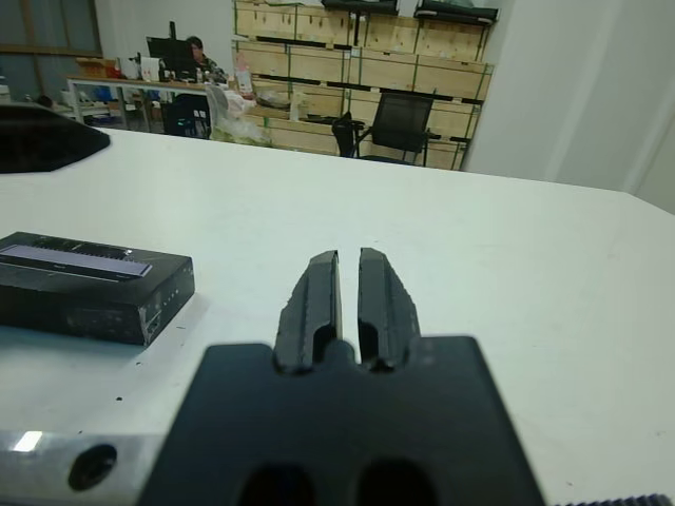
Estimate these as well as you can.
- In this photo, does the box near (x=94, y=302) lie less than 0.07 m from the point the shot was taken from? Yes or no?
- No.
- closer one? the person near (x=195, y=47) / the point at (x=625, y=55)
- The point at (x=625, y=55).
- the camera and the point at (x=545, y=178) more than 1.7 m apart? Yes or no?
- Yes.
- Let me know whether the point at (x=431, y=306) is farther from the camera than 0.1 m. Yes or no?
- Yes.
